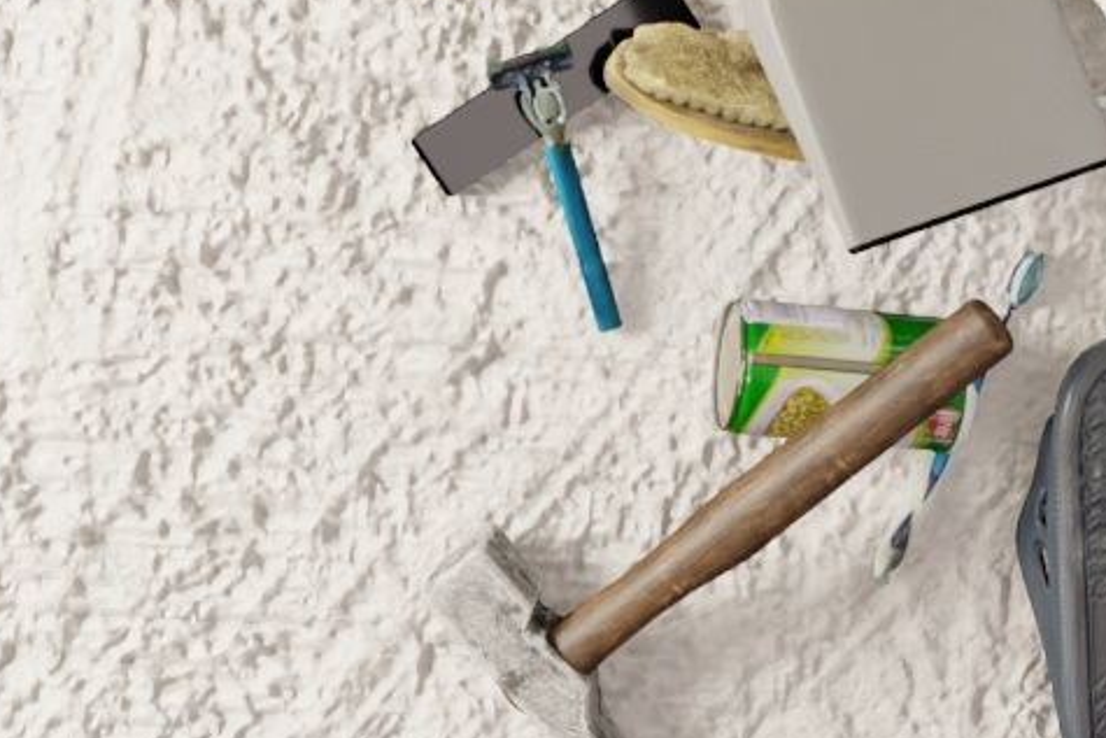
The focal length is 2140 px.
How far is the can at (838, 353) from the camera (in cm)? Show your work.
Edges: (713, 379), (966, 402)
Physical span across the line of sight: about 12.5 cm
Apparent span = sqrt((966 - 713)^2 + (402 - 379)^2) = 254 px
Depth = focal length * physical span / apparent span = 2140 * 12.5 / 254 = 105.3 cm
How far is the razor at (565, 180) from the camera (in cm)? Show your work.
Edges: (545, 48), (598, 330)
Physical span across the line of sight: about 13.9 cm
Apparent span = sqrt((598 - 545)^2 + (330 - 48)^2) = 287 px
Depth = focal length * physical span / apparent span = 2140 * 13.9 / 287 = 103.6 cm
